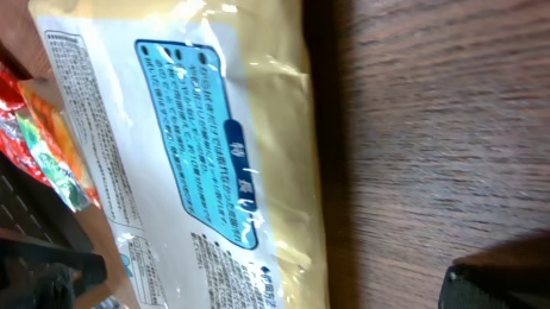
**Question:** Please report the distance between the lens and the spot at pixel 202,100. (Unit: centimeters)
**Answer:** 9.2 centimeters.

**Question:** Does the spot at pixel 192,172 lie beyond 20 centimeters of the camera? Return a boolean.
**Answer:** False

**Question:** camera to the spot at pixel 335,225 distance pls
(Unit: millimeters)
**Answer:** 121 millimeters.

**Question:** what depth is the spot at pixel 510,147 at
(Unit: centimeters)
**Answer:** 7.0 centimeters.

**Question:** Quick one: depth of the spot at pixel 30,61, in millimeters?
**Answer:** 268 millimeters.

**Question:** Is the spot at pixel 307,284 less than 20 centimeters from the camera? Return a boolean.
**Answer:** True

